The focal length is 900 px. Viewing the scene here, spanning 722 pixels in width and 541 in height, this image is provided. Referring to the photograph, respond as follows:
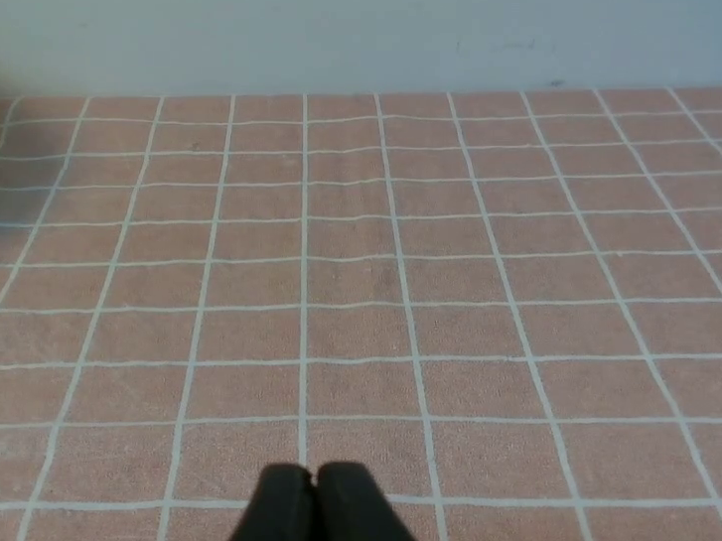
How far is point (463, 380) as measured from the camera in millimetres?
369

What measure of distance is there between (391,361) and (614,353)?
0.305 feet

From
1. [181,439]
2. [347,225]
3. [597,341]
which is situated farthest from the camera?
[347,225]

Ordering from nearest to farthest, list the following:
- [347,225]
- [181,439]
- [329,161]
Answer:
[181,439]
[347,225]
[329,161]

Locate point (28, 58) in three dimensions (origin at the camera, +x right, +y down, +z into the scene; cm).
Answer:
(-22.2, -14.2, 59.2)

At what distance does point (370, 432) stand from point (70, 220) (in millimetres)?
223

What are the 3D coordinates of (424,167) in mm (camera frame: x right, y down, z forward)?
(36, -60, 527)

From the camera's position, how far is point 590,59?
61.3 centimetres

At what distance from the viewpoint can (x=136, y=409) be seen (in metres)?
0.35

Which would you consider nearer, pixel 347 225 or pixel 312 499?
pixel 312 499

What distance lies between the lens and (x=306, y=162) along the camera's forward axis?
532mm

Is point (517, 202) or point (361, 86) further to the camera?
point (361, 86)

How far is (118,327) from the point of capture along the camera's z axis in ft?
1.29

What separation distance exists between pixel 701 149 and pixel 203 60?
315mm

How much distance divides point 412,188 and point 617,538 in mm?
249

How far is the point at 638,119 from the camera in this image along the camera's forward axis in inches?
23.00

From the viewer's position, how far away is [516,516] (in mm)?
310

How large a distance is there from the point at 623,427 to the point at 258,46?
0.36 m

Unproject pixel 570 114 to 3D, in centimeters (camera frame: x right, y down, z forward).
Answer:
(13.3, -9.9, 59.2)

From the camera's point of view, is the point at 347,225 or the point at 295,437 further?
the point at 347,225

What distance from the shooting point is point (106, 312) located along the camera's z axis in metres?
0.40

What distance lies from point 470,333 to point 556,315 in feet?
0.14

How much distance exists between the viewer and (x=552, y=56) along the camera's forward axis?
60.9cm
